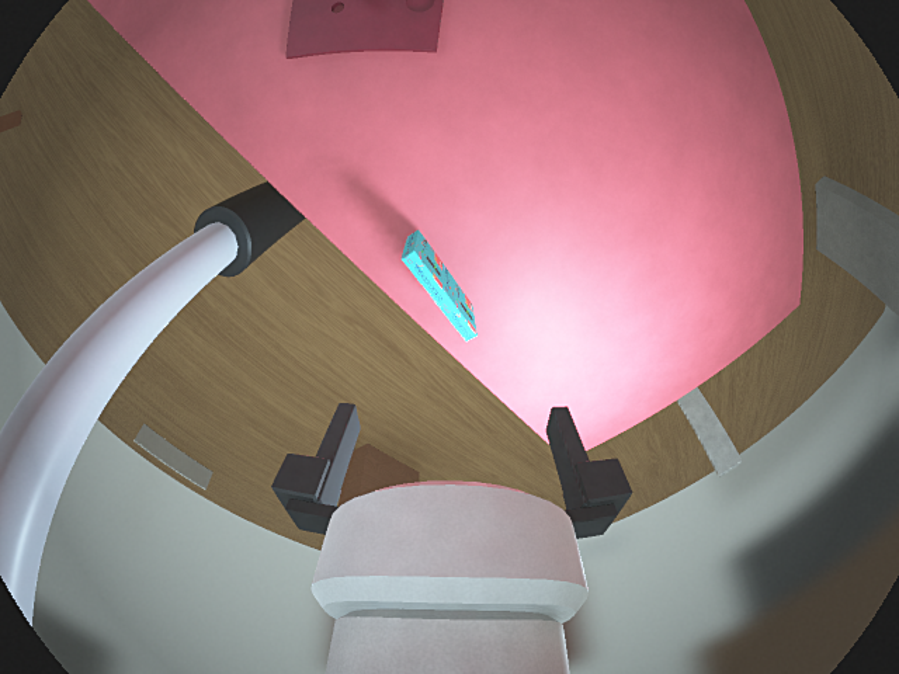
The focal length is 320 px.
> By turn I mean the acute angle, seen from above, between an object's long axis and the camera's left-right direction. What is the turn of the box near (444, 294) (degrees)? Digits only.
58
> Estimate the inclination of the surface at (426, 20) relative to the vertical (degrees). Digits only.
89
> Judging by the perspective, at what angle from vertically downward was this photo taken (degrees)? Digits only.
37
